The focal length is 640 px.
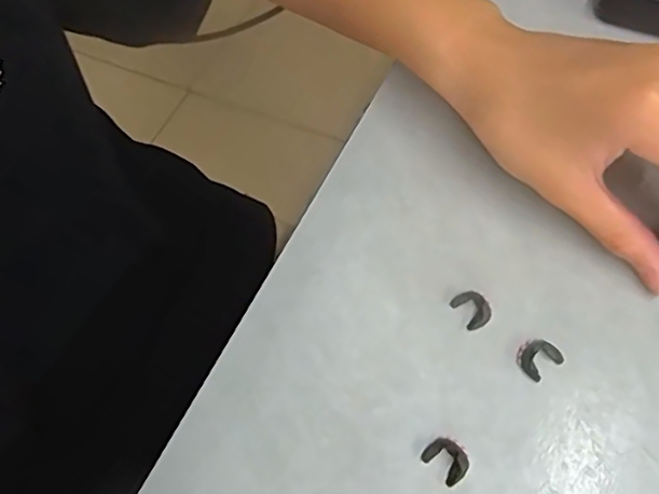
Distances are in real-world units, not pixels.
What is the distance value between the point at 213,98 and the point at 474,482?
1.199m

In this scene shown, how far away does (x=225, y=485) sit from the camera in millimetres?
238

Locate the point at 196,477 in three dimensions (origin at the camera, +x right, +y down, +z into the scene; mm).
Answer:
(-49, 85, 240)

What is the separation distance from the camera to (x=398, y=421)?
0.806 ft

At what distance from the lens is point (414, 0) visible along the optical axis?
0.931 ft

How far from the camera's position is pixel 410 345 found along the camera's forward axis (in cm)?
25.8

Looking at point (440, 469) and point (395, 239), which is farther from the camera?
point (395, 239)

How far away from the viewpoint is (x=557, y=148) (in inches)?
9.64

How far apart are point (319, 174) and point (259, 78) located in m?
0.243

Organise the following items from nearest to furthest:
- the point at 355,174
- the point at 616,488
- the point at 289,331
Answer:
the point at 616,488 < the point at 289,331 < the point at 355,174

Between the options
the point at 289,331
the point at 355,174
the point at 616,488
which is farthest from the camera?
the point at 355,174

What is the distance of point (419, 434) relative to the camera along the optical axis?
24.3cm

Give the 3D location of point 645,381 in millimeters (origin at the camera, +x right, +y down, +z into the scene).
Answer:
(122, 52, 246)

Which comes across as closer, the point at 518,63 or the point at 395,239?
the point at 518,63

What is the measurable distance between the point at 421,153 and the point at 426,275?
6.5cm

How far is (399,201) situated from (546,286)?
73 millimetres

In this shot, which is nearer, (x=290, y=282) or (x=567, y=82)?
(x=567, y=82)

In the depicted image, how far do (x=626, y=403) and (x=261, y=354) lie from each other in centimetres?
14.3

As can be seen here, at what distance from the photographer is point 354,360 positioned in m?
0.258

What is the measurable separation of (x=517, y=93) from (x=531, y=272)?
0.247 ft

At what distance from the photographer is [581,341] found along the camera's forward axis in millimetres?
255

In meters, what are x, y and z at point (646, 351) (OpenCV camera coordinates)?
(0.126, 0.041, 0.252)

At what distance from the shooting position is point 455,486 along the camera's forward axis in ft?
0.764
